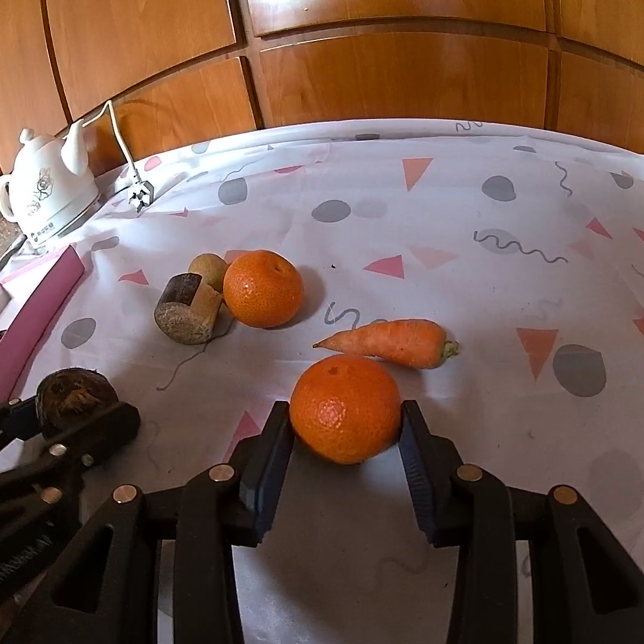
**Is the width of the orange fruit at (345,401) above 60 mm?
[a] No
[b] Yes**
a

